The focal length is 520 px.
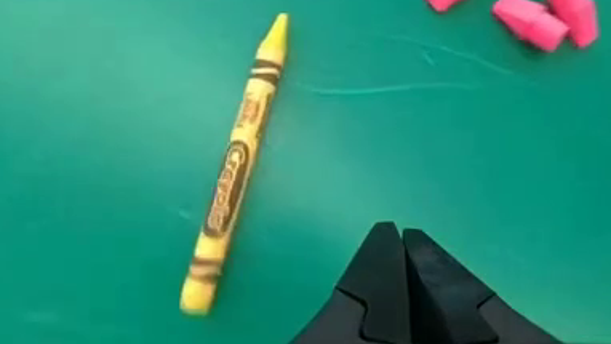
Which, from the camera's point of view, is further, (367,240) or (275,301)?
(275,301)

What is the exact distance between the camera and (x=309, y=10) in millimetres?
201

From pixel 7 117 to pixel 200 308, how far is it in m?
0.097

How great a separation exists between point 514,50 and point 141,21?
0.470 ft

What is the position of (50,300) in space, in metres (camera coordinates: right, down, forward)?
(-0.083, 0.042, 0.180)

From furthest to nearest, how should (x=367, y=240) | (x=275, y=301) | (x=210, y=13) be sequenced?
1. (x=210, y=13)
2. (x=275, y=301)
3. (x=367, y=240)

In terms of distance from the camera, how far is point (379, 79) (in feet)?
0.639

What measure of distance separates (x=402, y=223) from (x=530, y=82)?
2.95 inches

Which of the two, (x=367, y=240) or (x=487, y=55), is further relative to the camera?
(x=487, y=55)

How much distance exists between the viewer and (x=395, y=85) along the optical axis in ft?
0.637

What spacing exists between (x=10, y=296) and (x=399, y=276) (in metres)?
0.151

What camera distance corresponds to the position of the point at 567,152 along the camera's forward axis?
0.188 meters

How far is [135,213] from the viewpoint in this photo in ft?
0.608

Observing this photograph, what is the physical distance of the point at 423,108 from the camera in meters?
0.192

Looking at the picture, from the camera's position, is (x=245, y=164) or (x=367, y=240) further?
(x=245, y=164)

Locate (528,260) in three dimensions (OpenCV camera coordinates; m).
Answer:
(0.080, 0.032, 0.180)

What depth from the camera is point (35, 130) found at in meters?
0.192

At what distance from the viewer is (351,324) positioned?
66 millimetres

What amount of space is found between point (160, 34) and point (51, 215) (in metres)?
0.075

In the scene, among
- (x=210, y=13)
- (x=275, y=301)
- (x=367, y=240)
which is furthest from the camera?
(x=210, y=13)

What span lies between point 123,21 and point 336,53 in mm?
80

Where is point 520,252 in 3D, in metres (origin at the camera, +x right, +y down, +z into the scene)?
(0.078, 0.029, 0.180)

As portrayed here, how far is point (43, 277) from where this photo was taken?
7.13 inches
